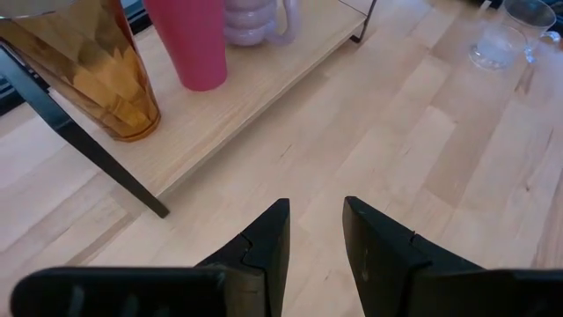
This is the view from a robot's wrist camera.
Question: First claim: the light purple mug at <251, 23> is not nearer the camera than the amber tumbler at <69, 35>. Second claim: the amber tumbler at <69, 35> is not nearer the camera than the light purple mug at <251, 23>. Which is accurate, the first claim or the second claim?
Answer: the first claim

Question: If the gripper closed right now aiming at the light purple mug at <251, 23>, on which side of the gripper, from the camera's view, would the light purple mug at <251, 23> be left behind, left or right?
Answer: left

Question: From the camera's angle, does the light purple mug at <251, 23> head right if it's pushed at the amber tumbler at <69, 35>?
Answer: no

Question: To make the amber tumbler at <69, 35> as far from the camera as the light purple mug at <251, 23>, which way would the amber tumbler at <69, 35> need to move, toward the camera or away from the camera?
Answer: away from the camera

